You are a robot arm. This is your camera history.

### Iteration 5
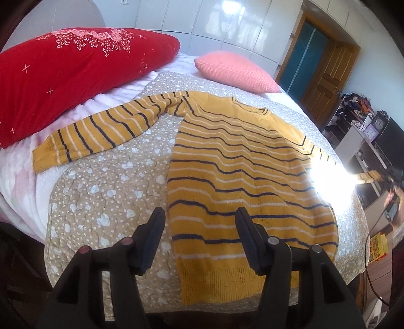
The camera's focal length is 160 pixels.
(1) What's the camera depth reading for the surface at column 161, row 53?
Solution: Seen from the camera, the surface at column 161, row 53 lies at a depth of 21.8 inches.

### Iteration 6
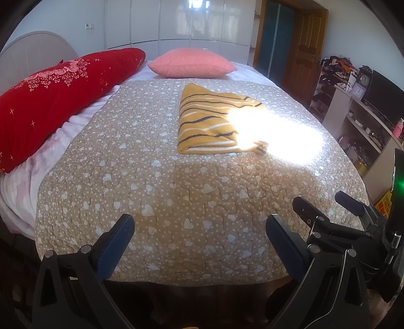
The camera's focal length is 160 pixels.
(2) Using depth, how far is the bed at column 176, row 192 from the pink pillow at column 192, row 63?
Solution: Measured in 3D, the distance from the bed at column 176, row 192 to the pink pillow at column 192, row 63 is 24.7 inches.
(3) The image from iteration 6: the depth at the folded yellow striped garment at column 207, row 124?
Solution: Seen from the camera, the folded yellow striped garment at column 207, row 124 lies at a depth of 11.4 inches.
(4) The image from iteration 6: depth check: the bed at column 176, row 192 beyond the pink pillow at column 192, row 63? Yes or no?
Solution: No
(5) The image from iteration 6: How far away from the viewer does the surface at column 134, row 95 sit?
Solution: The depth of the surface at column 134, row 95 is 18.2 inches.
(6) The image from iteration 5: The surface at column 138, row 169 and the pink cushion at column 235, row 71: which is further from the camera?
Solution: From the camera's viewpoint, the farther of the surface at column 138, row 169 and the pink cushion at column 235, row 71 is the pink cushion at column 235, row 71.
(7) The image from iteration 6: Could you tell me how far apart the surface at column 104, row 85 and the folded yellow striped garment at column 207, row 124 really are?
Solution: Measured point to point, the surface at column 104, row 85 and the folded yellow striped garment at column 207, row 124 are 22.1 inches apart.
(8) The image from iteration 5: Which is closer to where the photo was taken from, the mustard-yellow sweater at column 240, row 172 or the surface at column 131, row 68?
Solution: Checking the mustard-yellow sweater at column 240, row 172 against the surface at column 131, row 68, the one with less depth is the mustard-yellow sweater at column 240, row 172.
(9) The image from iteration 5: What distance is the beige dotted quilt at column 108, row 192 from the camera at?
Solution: The distance between the lens and the beige dotted quilt at column 108, row 192 is 7.1 inches.
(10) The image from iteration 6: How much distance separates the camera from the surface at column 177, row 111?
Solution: The camera sees the surface at column 177, row 111 at a depth of 15.0 inches.
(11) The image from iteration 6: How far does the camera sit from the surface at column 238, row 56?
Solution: The distance between the camera and the surface at column 238, row 56 comes out to 70.3 inches.
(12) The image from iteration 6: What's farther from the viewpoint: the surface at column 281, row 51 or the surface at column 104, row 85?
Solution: Of the pair the surface at column 281, row 51 and the surface at column 104, row 85, the one farther out is the surface at column 281, row 51.
